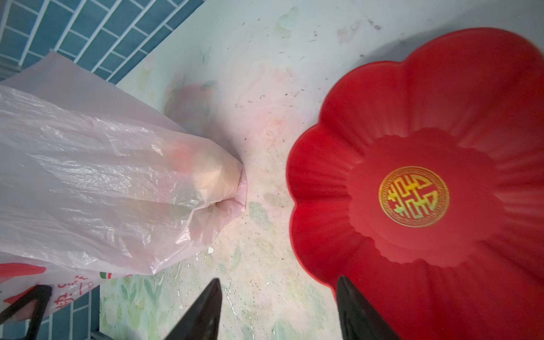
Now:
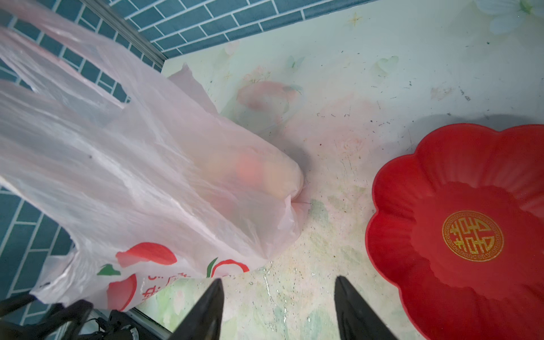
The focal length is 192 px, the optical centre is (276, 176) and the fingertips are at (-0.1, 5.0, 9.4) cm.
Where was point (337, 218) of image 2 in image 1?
[276, 216]
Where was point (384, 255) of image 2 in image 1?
[317, 250]
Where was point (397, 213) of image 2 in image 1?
[325, 194]
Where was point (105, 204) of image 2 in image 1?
out of view
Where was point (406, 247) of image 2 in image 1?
[346, 230]
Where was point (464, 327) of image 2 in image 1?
[416, 310]
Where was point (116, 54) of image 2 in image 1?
out of view
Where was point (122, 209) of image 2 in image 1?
out of view
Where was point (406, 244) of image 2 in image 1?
[345, 226]
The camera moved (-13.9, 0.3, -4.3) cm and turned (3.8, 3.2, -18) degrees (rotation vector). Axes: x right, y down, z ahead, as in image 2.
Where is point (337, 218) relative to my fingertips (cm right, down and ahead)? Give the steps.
Match in image 1: (276, 216)
Lens distortion: small
With the camera's turn undone = (276, 216) rotated by (-3.8, -3.2, 18) degrees = (251, 226)
Parallax in x = 251 - 337 = -86 px
Pixels from centre = 251 - 276 = -25 px
Depth = (focal length * move right - pixels from centre * move ahead) / parallax = (192 * (-13.9) - (-25) * (-4.3)) / (-86) = (-2668.8 - 107.5) / (-86) = -2776.3 / (-86) = 32.3 cm
Right of the camera ~ 10.2 cm
Down from the camera ~ 6.6 cm
Offset = (right, down, depth) - fingertips = (10.2, 6.6, 32.3) - (-0.1, 5.0, 9.4) = (10.3, 1.6, 22.9) cm
Is that point where the fingertips would close? no
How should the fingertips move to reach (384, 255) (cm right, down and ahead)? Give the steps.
Match in image 1: (317, 250)
Lens distortion: small
With the camera's turn undone = (317, 250) rotated by (-3.8, -3.2, 18) degrees = (280, 272)
Parallax in x = 280 - 384 = -104 px
Pixels from centre = 280 - 276 = 4 px
Depth = (focal length * move right - pixels from centre * move ahead) / parallax = (192 * (-13.9) - 4 * (-4.3)) / (-104) = (-2668.8 - (-17.2)) / (-104) = -2651.6 / (-104) = 25.5 cm
Right of the camera ~ 14.4 cm
Down from the camera ~ 9.7 cm
Offset = (right, down, depth) - fingertips = (14.4, 9.7, 25.5) - (-0.1, 5.0, 9.4) = (14.5, 4.7, 16.1) cm
Is that point where the fingertips would close? no
